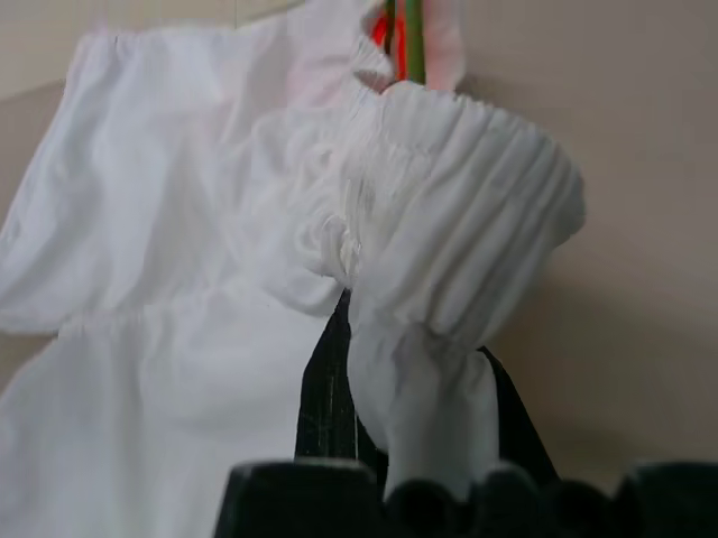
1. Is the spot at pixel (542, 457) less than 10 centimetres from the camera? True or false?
True
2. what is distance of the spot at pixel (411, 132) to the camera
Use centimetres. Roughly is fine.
7 centimetres
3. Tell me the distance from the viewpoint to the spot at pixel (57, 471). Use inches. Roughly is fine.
7 inches
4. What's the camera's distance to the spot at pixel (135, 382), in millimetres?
197 millimetres
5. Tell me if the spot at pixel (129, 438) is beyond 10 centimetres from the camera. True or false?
True
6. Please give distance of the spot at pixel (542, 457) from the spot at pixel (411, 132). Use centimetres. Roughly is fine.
5 centimetres
